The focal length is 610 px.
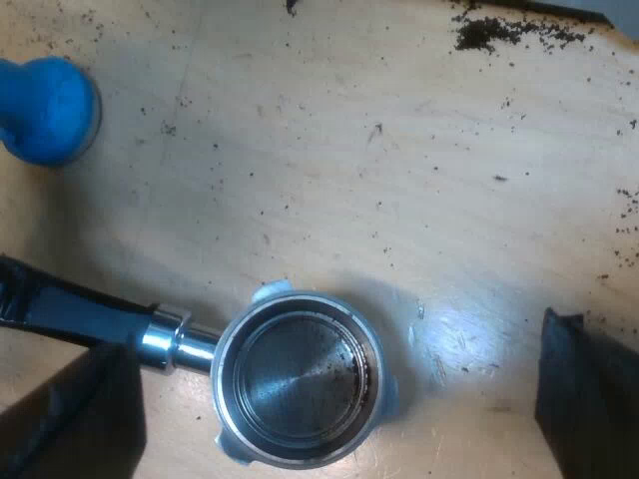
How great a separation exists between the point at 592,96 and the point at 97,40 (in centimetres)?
22.5

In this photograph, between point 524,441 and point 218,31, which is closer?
point 524,441

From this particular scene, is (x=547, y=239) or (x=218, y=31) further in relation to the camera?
(x=218, y=31)

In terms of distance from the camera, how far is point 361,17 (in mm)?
258

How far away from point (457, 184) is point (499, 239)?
2.7 centimetres

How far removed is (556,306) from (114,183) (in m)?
0.199

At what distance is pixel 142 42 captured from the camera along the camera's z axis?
28.9cm

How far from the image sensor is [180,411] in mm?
259

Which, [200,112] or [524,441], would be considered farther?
[200,112]

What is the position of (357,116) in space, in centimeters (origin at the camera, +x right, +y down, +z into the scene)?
(1.2, -5.6, 25.3)

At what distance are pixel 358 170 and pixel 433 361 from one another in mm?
82

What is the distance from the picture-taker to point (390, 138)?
248mm

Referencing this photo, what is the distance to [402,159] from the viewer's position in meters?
0.245

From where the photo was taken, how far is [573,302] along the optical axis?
0.723ft

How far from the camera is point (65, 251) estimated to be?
287mm

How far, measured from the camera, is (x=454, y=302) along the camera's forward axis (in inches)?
9.14

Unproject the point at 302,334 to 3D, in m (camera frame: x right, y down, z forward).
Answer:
(-0.010, 0.033, 0.241)
